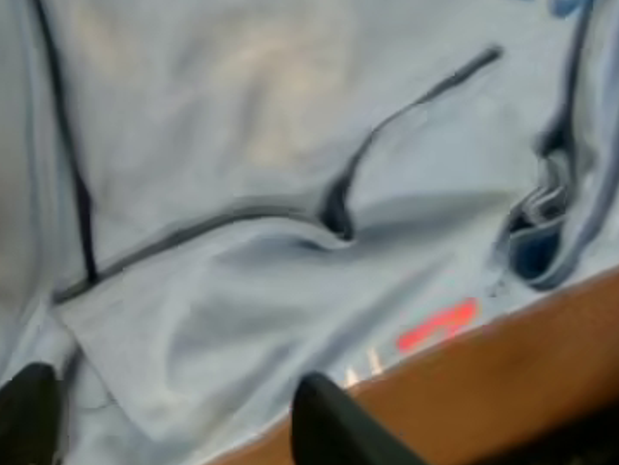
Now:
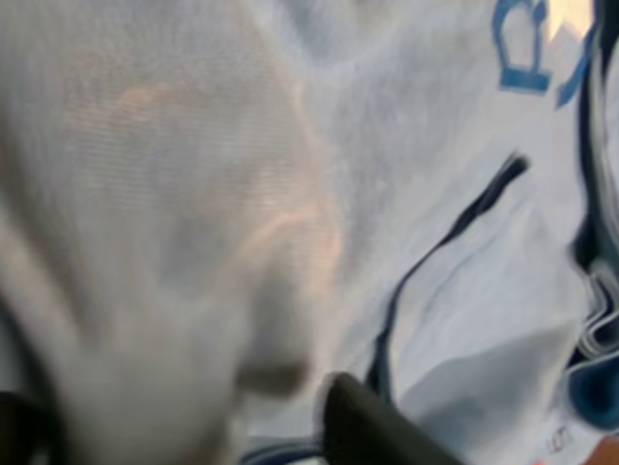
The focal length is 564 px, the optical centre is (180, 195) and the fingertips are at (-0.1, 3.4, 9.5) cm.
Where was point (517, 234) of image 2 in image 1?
[484, 110]
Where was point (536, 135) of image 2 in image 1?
[511, 33]
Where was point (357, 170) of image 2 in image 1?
[356, 33]
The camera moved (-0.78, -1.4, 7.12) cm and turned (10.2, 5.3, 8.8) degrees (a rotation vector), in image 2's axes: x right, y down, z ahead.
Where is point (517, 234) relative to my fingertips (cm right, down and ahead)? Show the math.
Match in image 1: (484, 110)
Lens distortion: small
With the camera's turn undone = (484, 110) rotated by (-10.2, -5.3, -8.8) degrees = (407, 173)
Shift in x = 407 - 517 = -110 px
Pixels from centre = 407 - 180 = 227 px
Depth = (focal length × move right - pixels from centre × move ahead) / shift = (564 × (-0.78) - 227 × 7.12) / (-110) = (-439.92 - 1616.24) / (-110) = -2056.16 / (-110) = 18.7 cm
Right of the camera = (x - centre x) × depth / focal length = (517 - 180) × 18.7 / 564 = 11.2 cm
Down from the camera = (y - centre y) × depth / focal length = (234 - 195) × 18.7 / 564 = 1.3 cm
Offset = (right, down, depth) - fingertips = (11.2, 1.3, 18.7) - (-0.1, 3.4, 9.5) = (11.3, -2.1, 9.2) cm
Between the fingers? no
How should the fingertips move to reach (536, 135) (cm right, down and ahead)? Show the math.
Match in image 1: (511, 33)
Lens distortion: small
With the camera's turn undone = (511, 33) rotated by (-10.2, -5.3, -8.8) degrees = (415, 102)
Shift in x = 415 - 536 = -121 px
Pixels from centre = 415 - 180 = 235 px
Depth = (focal length × move right - pixels from centre × move ahead) / shift = (564 × (-0.78) - 235 × 7.12) / (-121) = (-439.92 - 1673.2) / (-121) = -2113.12 / (-121) = 17.5 cm
Right of the camera = (x - centre x) × depth / focal length = (536 - 180) × 17.5 / 564 = 11.0 cm
Down from the camera = (y - centre y) × depth / focal length = (135 - 195) × 17.5 / 564 = -1.9 cm
Offset = (right, down, depth) - fingertips = (11.0, -1.9, 17.5) - (-0.1, 3.4, 9.5) = (11.1, -5.3, 8.0) cm
Between the fingers? no
